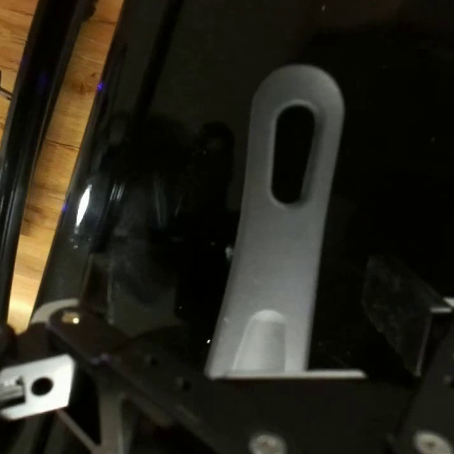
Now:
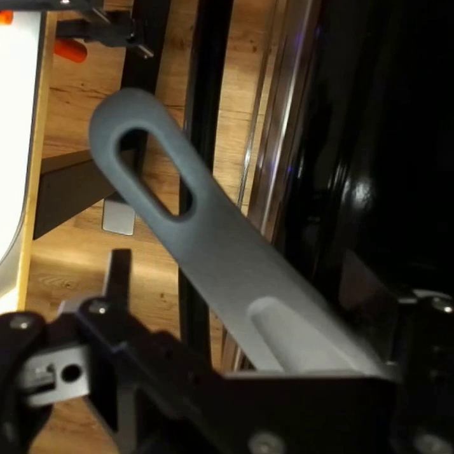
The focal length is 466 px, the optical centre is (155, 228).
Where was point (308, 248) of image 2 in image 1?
hidden
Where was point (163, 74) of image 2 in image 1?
[60, 113]
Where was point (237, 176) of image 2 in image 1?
hidden
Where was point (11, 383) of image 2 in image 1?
on the gripper
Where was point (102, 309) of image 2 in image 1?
on the gripper
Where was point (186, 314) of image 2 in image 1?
out of view
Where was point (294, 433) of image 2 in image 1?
on the gripper
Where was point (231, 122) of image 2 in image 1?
hidden
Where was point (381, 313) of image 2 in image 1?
on the gripper
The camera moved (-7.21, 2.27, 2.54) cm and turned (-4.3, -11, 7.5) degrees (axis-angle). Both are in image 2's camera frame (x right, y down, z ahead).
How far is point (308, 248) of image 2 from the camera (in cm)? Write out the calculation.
Match in image 1: hidden, so can't triangulate
Depth by eye ≈ 23.9 cm
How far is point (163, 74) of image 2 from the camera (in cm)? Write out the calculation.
Match in image 1: (60, 113)
Lens distortion: small
Without the rotation = (60, 113) rotated by (4.3, 11, -7.5) degrees = (133, 86)
Disparity in x = 133 - 163 = -30 px
Pixels from centre = 133 - 155 = -22 px
Depth = (focal length · move right - pixels from centre · move ahead) / disparity = (466 · (-7.21) - (-22) · 2.54) / (-30) = (-3359.86 - (-55.88)) / (-30) = -3303.98 / (-30) = 110.1 cm
